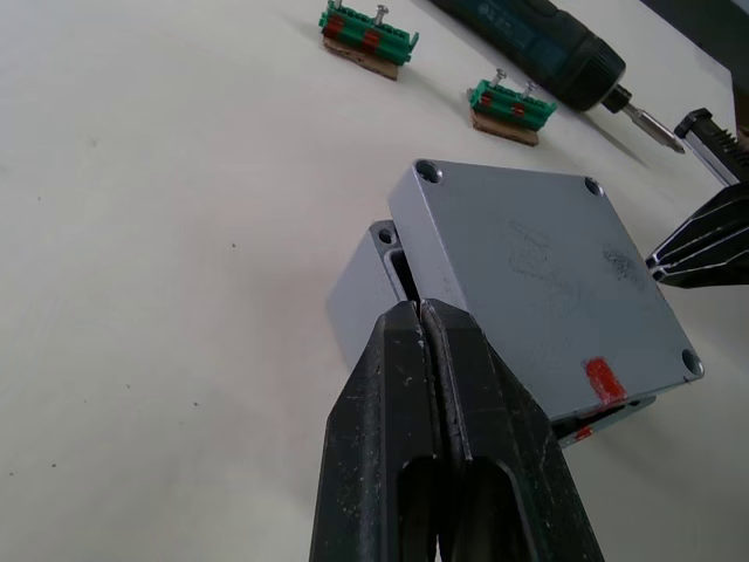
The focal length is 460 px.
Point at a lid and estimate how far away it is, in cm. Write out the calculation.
Location: (538, 287)
Edge pixels: (467, 164), (606, 408)
Size in the image = √((606 - 467)² + (408 - 164)²) = 281 px
Actual size ≈ 7.0 cm
Depth = focal length × actual size / size in the image = 460 × 7.0 / 281 = 11.5 cm
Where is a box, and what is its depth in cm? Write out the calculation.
Location: (365, 287)
Edge pixels: (365, 234), (695, 354)
Size in the image = √((695 - 365)² + (354 - 234)²) = 351 px
Actual size ≈ 9.8 cm
Depth = focal length × actual size / size in the image = 460 × 9.8 / 351 = 12.8 cm
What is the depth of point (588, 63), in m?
0.277
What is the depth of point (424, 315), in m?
0.096
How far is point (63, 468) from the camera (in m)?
0.107
